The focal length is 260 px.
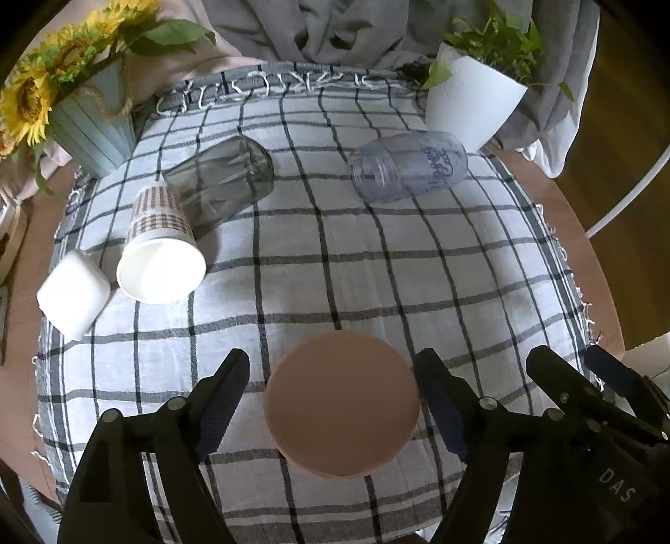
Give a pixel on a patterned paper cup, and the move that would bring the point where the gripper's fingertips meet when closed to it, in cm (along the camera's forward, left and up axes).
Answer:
[161,247], offset (1.6, 11.5, 6.0)

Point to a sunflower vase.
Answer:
(92, 130)

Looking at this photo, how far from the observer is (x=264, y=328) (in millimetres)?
193

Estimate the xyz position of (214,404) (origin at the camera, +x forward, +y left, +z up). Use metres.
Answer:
(0.075, 0.040, -0.041)

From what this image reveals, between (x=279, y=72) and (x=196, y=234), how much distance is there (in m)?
0.324

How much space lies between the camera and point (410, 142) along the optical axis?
0.209m

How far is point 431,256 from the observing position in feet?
0.772

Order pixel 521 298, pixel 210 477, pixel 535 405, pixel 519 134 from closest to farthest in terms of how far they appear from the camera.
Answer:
1. pixel 210 477
2. pixel 535 405
3. pixel 521 298
4. pixel 519 134

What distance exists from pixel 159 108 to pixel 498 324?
0.572 m

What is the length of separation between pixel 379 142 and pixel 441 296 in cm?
15.4

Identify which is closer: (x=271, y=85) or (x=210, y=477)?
(x=210, y=477)

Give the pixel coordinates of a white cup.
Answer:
(73, 293)

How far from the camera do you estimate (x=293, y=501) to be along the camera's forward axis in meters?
0.140

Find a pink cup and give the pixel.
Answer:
[341,404]

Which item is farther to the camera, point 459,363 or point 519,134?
point 519,134

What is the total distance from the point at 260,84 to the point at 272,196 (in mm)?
257

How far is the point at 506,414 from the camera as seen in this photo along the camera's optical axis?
0.061 meters

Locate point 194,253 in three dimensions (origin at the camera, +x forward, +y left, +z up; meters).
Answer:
(0.165, 0.099, 0.022)

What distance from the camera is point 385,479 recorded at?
0.499 feet

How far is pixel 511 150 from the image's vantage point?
0.371 metres

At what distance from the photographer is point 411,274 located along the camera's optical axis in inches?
8.84

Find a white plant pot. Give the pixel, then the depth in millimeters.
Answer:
(471,105), 246 millimeters

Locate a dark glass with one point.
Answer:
(220,182)
